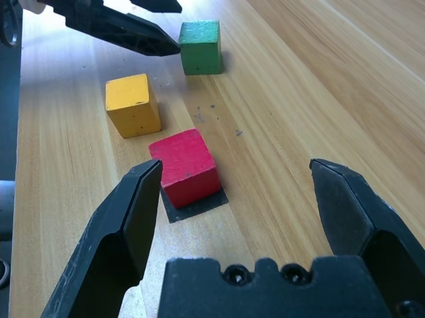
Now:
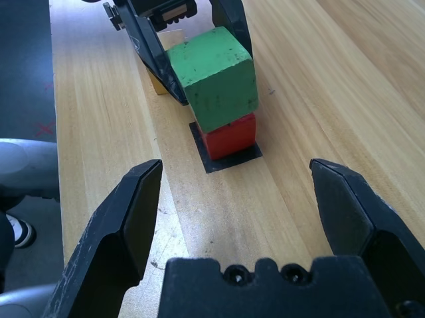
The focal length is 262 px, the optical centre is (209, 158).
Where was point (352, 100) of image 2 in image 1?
[319, 140]
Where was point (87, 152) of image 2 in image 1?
[46, 202]
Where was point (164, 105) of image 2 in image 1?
[129, 148]
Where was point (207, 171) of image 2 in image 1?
[170, 221]
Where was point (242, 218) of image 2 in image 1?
hidden
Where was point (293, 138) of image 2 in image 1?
[261, 182]
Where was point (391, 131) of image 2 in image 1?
[359, 172]
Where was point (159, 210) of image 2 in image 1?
hidden
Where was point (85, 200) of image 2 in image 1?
[39, 256]
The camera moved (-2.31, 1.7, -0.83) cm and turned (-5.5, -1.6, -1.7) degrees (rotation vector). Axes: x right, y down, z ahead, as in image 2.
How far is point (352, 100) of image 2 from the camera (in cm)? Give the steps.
Same point in image 1: (319, 140)
Lens distortion: small
Corrected for the turn = (319, 140) rotated by (5.5, 1.6, 1.7) degrees = (330, 118)
Disparity in x = 330 - 352 = -22 px
Pixels from centre = 330 - 209 = 121 px
Depth = (focal length * move right - pixels from centre * move ahead) / disparity = (262 * (-2.31) - 121 * (-0.83)) / (-22) = (-605.22 - (-100.43)) / (-22) = -504.79 / (-22) = 22.9 cm
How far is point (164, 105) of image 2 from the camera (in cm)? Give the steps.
Same point in image 1: (129, 148)
Lens distortion: small
Corrected for the turn = (129, 148) rotated by (5.5, 1.6, 1.7) degrees = (137, 121)
Disparity in x = 137 - 164 = -27 px
Pixels from centre = 137 - 209 = -72 px
Depth = (focal length * move right - pixels from centre * move ahead) / disparity = (262 * (-2.31) - (-72) * (-0.83)) / (-27) = (-605.22 - 59.76) / (-27) = -664.98 / (-27) = 24.6 cm
